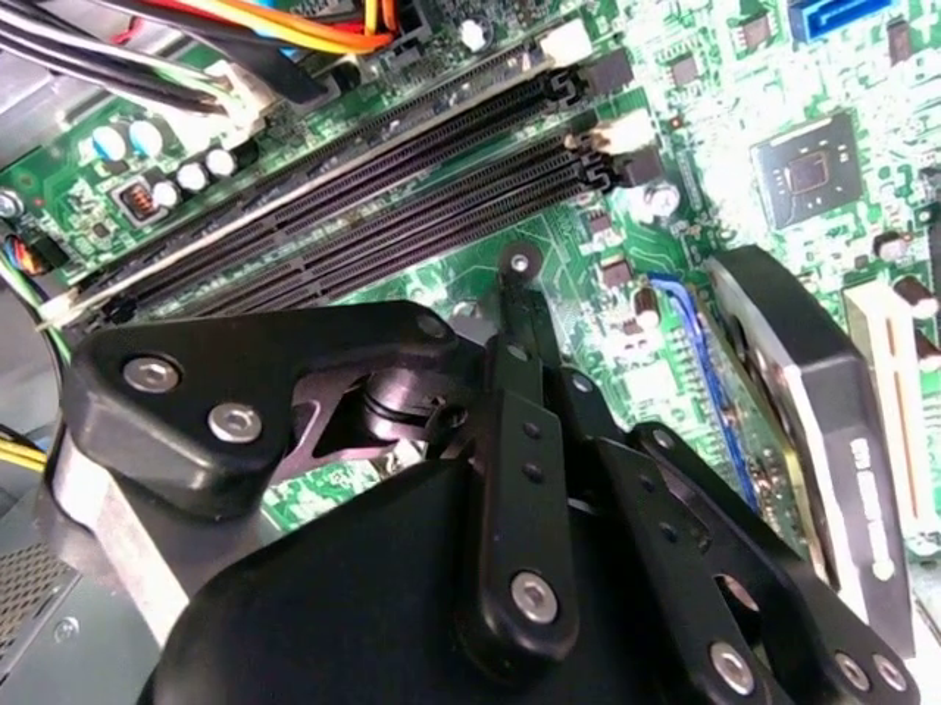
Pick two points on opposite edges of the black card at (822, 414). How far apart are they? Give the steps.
True span ≈ 8.9 cm
Opposite edges: (762, 248), (910, 655)
Span in the image = sqrt((910 - 762)^2 + (655 - 248)^2) = 433 px
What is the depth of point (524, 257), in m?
0.155
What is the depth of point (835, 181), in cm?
13.7
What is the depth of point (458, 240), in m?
0.150
